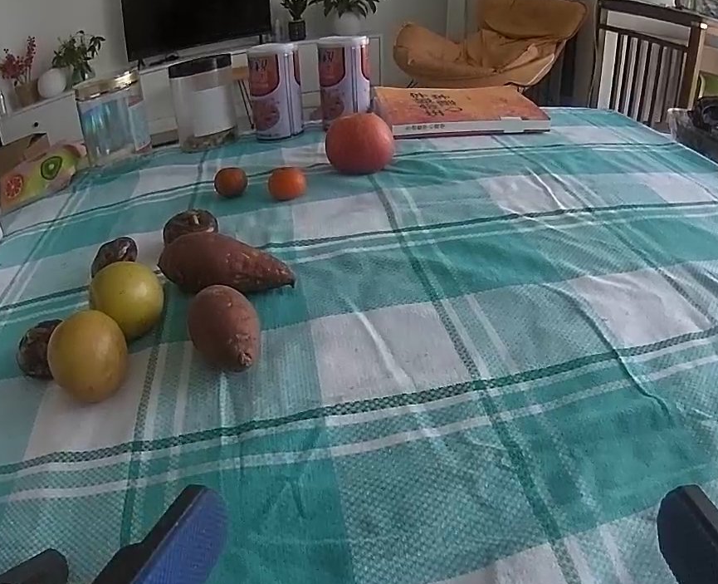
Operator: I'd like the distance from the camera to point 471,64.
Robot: 2.020 m.
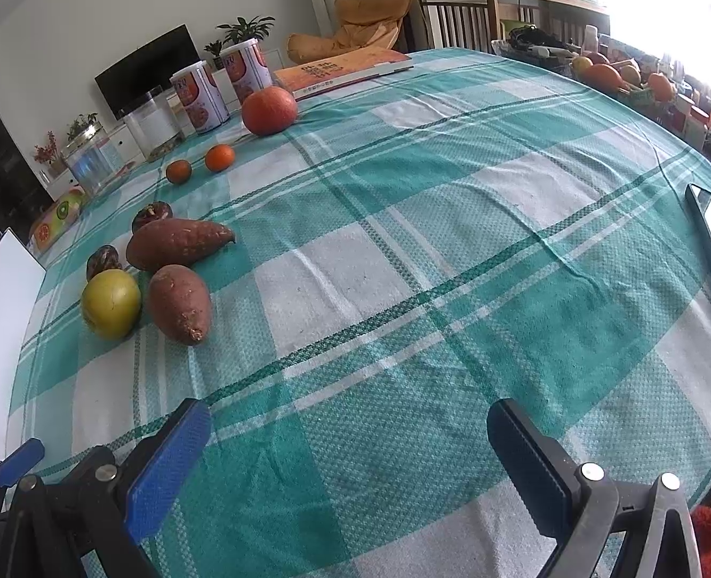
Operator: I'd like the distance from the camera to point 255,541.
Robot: 0.103 m.
